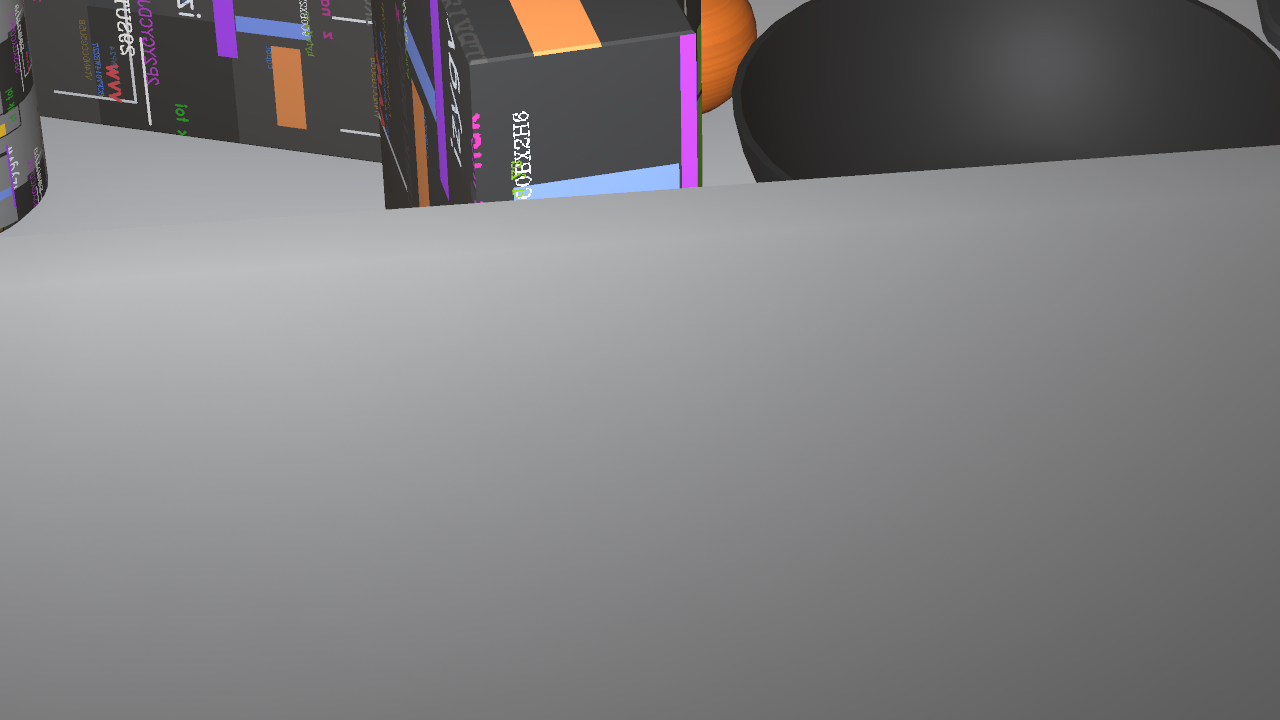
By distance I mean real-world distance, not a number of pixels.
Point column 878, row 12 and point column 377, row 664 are 0.48 m apart.
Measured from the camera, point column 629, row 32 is 0.93 m away.
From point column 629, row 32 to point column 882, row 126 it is 0.33 m.
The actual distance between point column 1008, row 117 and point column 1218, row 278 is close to 0.46 m.
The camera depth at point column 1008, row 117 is 1.26 m.
